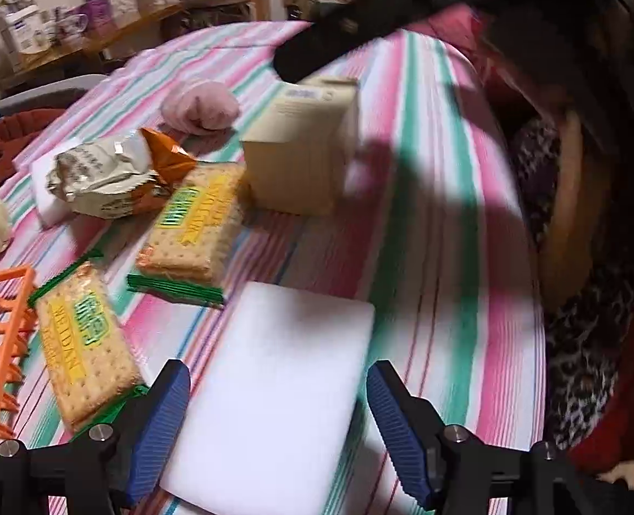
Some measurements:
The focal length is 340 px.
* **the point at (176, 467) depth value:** 0.10 m
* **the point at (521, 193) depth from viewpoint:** 0.24 m
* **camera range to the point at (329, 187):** 0.18 m
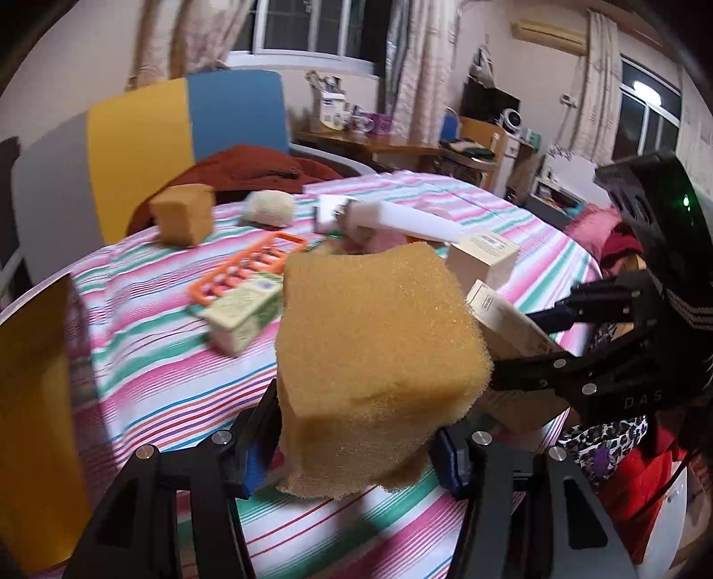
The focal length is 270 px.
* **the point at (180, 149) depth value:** 0.67 m
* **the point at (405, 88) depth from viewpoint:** 1.21 m
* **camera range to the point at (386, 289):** 0.09 m
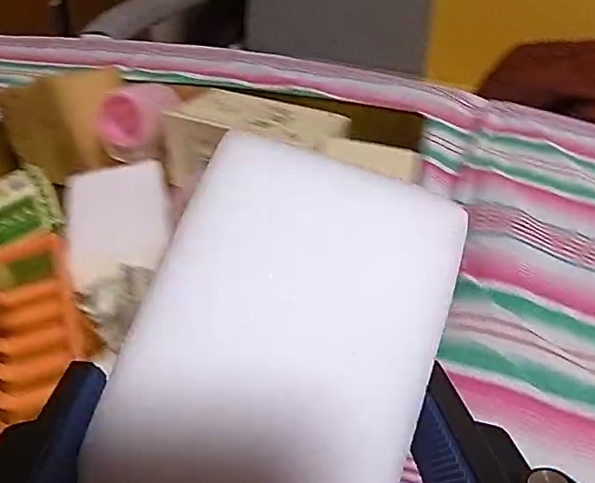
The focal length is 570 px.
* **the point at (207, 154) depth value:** 0.32 m
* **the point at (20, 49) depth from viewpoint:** 0.64 m
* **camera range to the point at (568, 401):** 0.23 m
